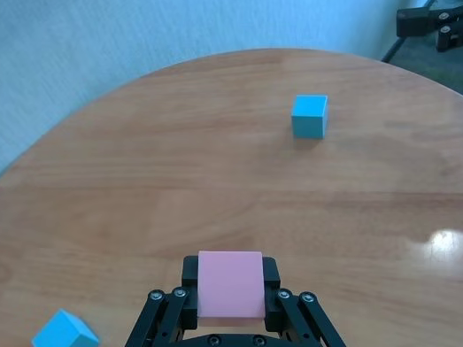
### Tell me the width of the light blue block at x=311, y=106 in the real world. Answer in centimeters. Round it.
3 cm

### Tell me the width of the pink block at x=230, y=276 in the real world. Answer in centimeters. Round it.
3 cm

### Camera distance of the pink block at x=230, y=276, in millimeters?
152 mm

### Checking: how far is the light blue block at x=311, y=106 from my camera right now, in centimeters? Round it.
33 cm

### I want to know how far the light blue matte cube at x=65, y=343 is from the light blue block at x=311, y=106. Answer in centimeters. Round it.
29 cm

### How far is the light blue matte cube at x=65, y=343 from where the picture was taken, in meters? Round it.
0.25 m

